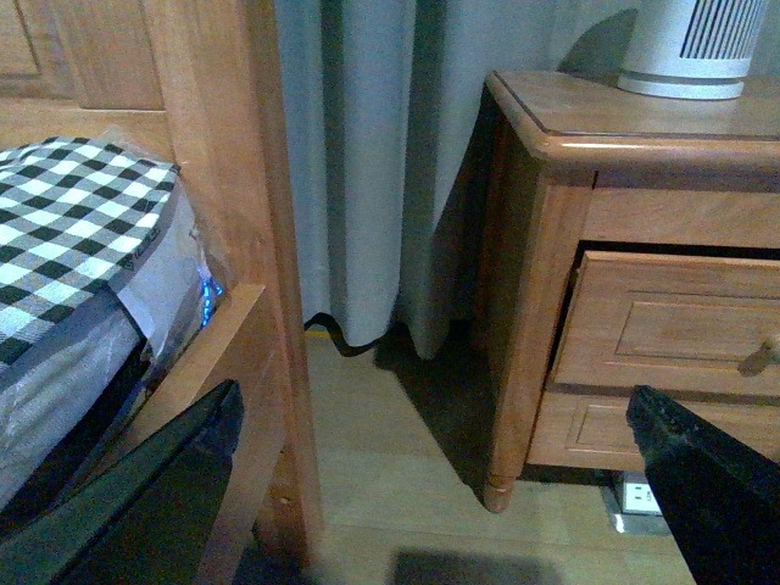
fingertip plane to the black-and-white checked cover at (72, 230) - 15 centimetres
the black-and-white checked cover at (72, 230) side-to-side offset - left by 17 centimetres
